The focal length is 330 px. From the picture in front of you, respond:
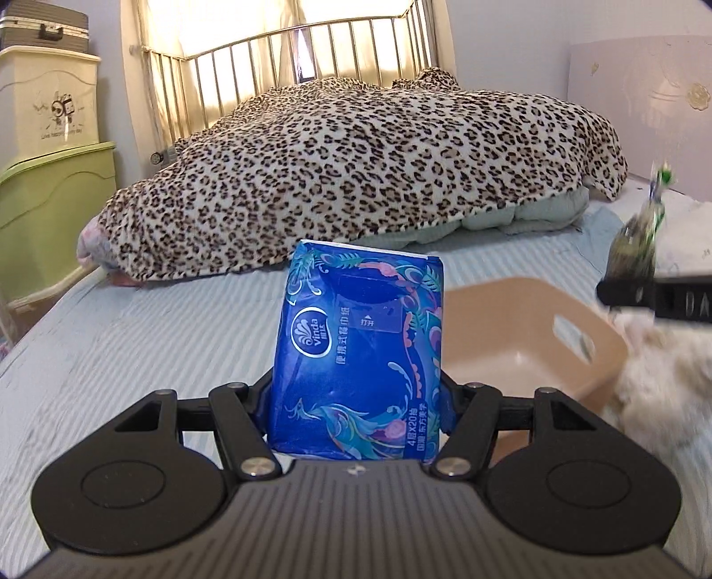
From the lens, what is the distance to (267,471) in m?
0.06

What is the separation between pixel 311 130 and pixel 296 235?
23.5cm

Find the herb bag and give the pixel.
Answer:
(637, 241)

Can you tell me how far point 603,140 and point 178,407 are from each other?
956 millimetres

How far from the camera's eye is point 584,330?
0.29 meters

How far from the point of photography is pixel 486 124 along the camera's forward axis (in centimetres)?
62.3

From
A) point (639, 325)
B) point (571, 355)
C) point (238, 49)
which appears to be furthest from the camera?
point (238, 49)

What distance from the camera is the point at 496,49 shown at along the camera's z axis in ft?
3.37

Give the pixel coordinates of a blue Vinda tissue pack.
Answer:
(361, 352)

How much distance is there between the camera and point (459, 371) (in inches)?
15.78

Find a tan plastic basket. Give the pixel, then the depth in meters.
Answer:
(579,374), 0.306 meters

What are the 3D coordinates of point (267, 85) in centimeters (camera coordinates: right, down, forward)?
(-52.4, -118.6, 161.5)

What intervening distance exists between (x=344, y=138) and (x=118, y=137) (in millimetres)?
1190

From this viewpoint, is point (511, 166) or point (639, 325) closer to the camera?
point (639, 325)

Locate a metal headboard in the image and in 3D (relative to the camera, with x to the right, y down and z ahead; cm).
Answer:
(285, 58), at (-41.6, -133.3, 154.8)

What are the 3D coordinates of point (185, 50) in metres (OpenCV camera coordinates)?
(-1.039, -1.442, 1.415)

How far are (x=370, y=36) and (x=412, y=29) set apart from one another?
0.28m

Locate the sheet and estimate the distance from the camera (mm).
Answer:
[156,339], 535 mm

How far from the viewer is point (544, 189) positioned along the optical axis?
64.5 cm

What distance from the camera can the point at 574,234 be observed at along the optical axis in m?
0.69

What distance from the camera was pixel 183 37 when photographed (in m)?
1.36

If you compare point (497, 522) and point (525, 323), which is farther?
point (525, 323)

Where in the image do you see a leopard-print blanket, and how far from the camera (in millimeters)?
(356, 169), 644 millimeters
